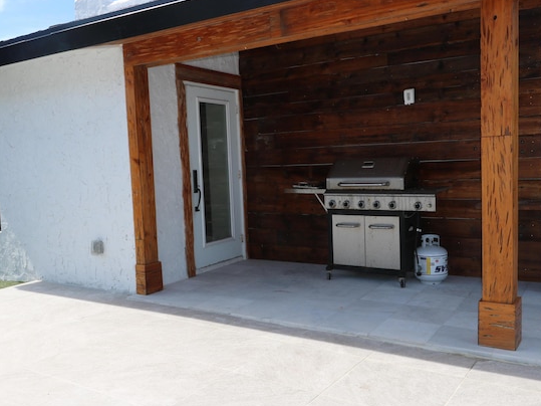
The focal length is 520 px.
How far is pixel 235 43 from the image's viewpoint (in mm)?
3826

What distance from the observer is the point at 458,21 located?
4748 mm

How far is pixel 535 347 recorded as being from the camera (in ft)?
10.2

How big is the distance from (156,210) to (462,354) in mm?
3016

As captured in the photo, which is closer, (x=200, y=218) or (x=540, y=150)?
(x=540, y=150)

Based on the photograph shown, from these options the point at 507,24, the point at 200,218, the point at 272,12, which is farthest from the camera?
the point at 200,218

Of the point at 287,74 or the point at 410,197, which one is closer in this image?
the point at 410,197

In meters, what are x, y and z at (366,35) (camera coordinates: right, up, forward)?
(0.97, 1.68, 5.23)

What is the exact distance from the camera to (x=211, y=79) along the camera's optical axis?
567 centimetres

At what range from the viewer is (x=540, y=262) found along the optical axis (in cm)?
459

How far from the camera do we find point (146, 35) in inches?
159

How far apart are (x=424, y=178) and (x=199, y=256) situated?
247 cm

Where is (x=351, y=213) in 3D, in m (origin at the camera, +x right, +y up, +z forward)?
(0.77, -0.10, 4.90)

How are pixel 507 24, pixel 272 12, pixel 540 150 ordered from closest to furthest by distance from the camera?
1. pixel 507 24
2. pixel 272 12
3. pixel 540 150

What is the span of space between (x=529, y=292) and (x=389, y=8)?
104 inches

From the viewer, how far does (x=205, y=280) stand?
206 inches

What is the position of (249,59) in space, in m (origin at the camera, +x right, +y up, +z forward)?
(-0.25, 1.66, 6.07)

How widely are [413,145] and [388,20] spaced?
2.03 metres

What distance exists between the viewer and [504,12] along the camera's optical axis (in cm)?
294

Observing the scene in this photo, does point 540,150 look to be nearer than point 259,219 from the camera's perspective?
Yes

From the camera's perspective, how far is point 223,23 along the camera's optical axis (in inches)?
152

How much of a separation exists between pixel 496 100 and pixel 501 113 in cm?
8

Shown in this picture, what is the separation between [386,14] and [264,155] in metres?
3.09
